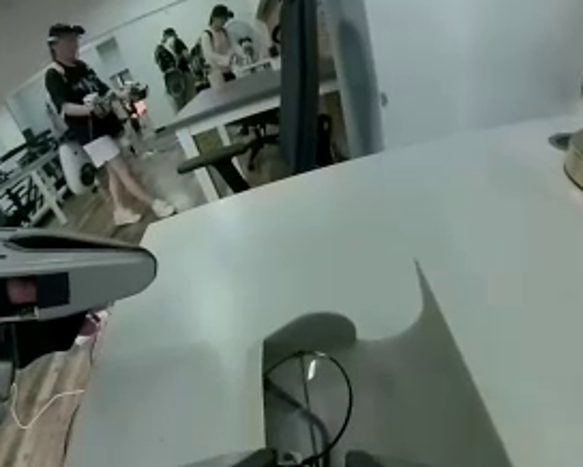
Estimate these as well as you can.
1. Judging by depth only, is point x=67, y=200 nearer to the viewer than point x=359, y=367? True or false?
false
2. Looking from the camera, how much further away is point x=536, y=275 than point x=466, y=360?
31 mm
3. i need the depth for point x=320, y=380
152 mm
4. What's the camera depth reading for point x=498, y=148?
325 mm
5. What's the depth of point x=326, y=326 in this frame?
161 mm
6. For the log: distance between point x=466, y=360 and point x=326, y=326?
74 mm
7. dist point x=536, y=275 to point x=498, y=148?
211 mm
